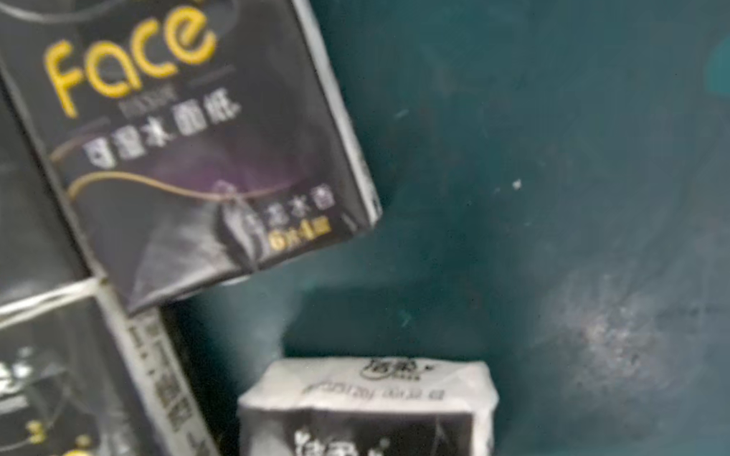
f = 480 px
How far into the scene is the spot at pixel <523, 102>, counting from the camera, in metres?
roughly 0.096 metres
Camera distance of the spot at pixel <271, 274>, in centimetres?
roughly 10.8 centimetres
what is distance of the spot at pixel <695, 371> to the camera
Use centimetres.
roughly 9.8 centimetres
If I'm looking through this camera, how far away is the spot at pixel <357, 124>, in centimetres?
roughly 10.1 centimetres
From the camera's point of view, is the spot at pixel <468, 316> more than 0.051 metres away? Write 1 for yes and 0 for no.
1
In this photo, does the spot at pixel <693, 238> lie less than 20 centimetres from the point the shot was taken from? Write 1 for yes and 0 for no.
1
